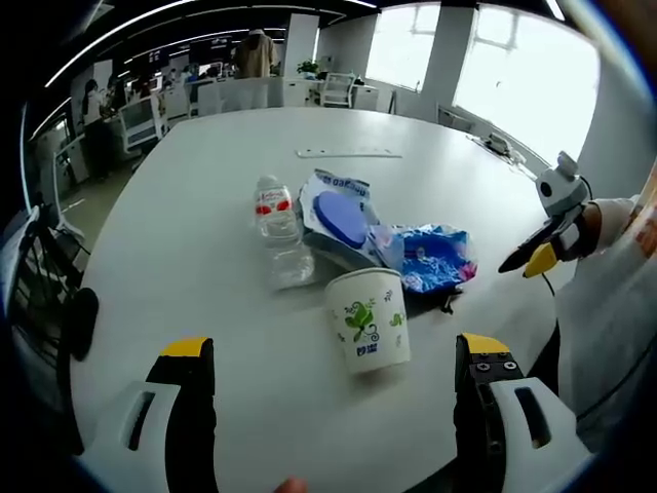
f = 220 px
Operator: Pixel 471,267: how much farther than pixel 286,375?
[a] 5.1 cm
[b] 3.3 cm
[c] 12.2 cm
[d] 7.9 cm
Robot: d
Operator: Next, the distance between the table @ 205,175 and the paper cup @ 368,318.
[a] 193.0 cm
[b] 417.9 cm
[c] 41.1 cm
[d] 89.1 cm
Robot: c
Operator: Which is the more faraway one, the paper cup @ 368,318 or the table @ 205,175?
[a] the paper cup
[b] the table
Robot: b
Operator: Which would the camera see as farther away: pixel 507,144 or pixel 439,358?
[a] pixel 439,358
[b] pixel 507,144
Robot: b
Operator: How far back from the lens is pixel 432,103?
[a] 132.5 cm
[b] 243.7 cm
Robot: a
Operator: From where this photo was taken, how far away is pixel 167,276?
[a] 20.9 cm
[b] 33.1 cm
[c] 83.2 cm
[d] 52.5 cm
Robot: a
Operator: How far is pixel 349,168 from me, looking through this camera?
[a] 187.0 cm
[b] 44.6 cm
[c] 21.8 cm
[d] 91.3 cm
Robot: b
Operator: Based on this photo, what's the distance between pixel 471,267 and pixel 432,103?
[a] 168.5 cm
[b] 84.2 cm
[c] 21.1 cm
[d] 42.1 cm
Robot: a
